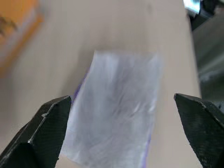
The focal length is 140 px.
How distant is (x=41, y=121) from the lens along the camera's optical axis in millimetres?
63

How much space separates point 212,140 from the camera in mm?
64

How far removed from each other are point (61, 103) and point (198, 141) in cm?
8.0

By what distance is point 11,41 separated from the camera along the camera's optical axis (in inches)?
6.32

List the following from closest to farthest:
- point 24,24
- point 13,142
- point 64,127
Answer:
point 13,142 < point 64,127 < point 24,24

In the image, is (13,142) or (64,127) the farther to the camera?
(64,127)

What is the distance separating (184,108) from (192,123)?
0.01 m

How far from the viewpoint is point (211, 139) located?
64 millimetres

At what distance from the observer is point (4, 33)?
15.8 centimetres

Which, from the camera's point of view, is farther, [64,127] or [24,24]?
[24,24]

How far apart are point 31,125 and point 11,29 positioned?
15.5 centimetres

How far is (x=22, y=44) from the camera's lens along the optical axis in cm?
17.4

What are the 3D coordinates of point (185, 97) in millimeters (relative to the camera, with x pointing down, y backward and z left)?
(8, -86, -48)

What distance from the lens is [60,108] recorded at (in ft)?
0.27

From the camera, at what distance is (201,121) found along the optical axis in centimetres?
7.1

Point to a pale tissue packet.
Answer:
(116, 108)

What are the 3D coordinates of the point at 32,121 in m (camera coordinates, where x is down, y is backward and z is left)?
(0.017, -0.063, 0.036)

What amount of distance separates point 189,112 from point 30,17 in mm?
206
